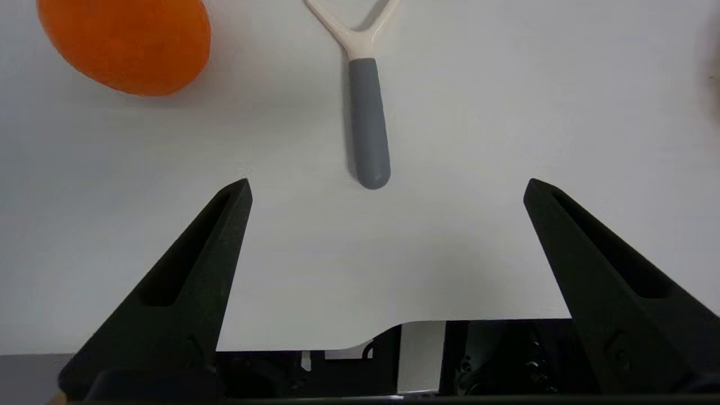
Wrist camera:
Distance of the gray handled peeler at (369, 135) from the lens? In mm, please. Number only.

239

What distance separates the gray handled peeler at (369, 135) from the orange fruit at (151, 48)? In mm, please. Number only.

128

